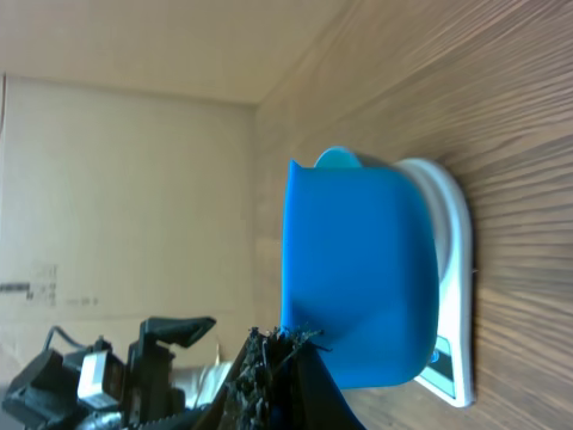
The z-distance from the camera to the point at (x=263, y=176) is 103.3 centimetres.
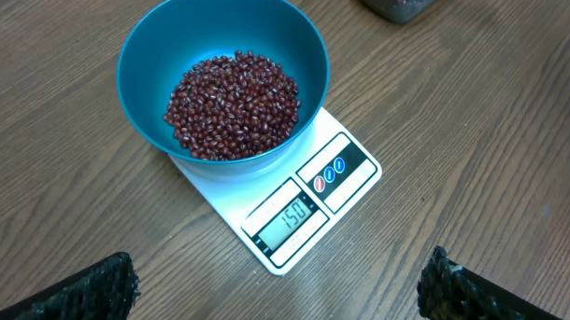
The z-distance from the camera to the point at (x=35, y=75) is 34.8 centimetres.
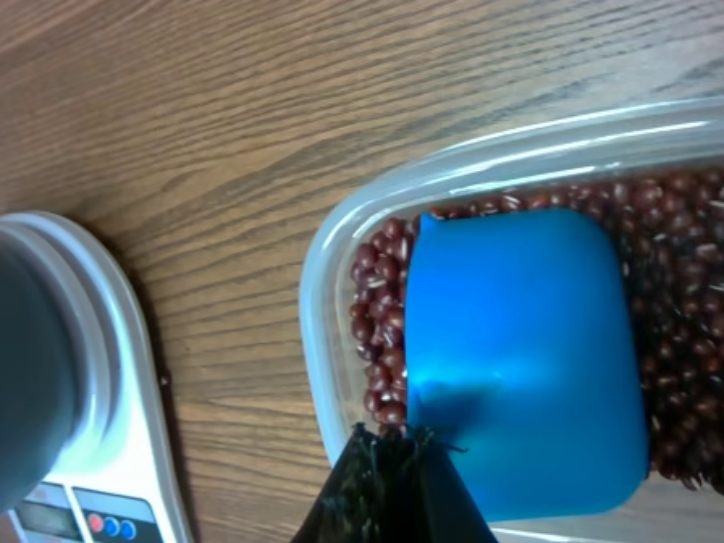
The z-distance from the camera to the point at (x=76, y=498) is 32.6 centimetres.
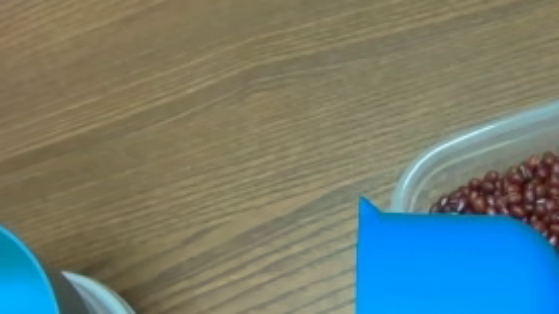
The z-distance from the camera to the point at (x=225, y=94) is 43.9 centimetres.
